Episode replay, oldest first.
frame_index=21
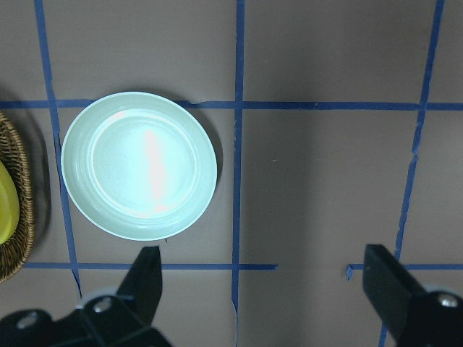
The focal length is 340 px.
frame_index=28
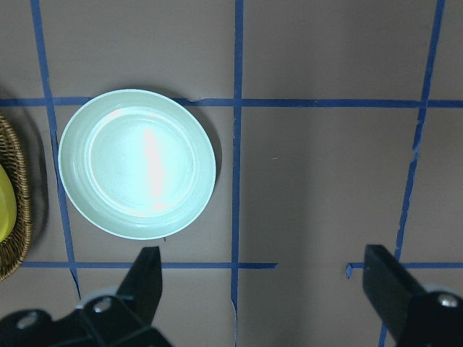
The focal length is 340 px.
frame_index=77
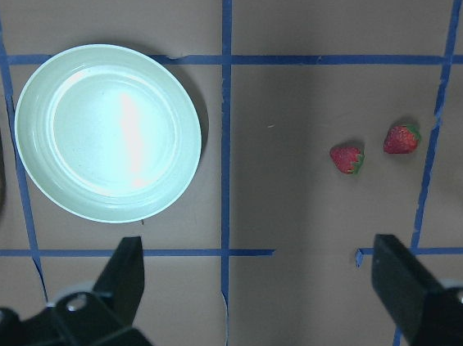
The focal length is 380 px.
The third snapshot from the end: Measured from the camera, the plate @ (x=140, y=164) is 17.8 inches away.
